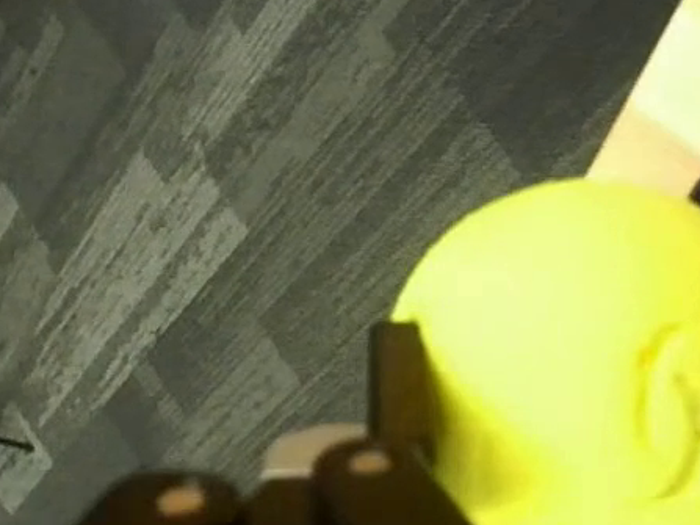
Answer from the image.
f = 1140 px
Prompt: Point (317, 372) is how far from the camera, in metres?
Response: Its depth is about 1.9 m.

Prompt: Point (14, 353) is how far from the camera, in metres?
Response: Its depth is about 2.5 m.

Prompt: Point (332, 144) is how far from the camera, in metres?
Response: Its depth is about 1.7 m.

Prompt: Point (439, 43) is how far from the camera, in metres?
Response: Its depth is about 1.5 m.

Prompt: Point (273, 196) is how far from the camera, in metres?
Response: Its depth is about 1.8 m.

